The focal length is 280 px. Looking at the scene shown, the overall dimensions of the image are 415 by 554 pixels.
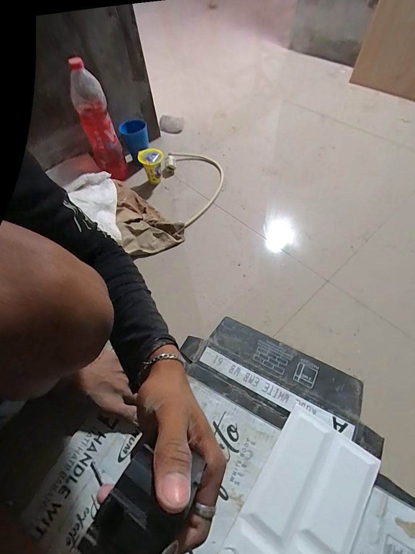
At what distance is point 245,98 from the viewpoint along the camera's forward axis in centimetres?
105.4

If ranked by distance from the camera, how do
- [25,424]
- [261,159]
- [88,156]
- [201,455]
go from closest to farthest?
[201,455] → [25,424] → [88,156] → [261,159]

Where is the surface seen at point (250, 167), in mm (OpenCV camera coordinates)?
(139, -355, 896)

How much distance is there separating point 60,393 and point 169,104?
1311mm

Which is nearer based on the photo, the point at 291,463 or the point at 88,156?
the point at 291,463

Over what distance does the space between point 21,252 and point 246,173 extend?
81.4cm

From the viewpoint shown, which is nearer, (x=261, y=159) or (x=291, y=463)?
(x=291, y=463)

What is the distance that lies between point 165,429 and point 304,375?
1.349 feet

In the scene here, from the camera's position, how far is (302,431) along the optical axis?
479mm

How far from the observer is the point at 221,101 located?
3.754 ft

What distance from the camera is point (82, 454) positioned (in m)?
0.486

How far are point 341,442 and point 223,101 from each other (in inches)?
47.96

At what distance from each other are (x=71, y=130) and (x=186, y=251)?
0.456 metres

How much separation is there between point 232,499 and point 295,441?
0.137m

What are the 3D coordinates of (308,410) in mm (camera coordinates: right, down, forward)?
(183, 241, 497)

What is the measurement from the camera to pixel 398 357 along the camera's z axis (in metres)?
0.537

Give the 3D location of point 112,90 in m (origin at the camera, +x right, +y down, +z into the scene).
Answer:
(-0.271, -0.532, 0.787)

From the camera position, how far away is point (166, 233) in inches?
29.00

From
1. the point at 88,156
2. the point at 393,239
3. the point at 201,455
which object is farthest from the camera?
the point at 88,156

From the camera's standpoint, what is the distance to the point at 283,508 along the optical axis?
422 mm

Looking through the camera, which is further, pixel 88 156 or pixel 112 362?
pixel 88 156

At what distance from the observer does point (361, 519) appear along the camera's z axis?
0.412 meters

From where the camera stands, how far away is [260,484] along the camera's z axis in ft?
1.447
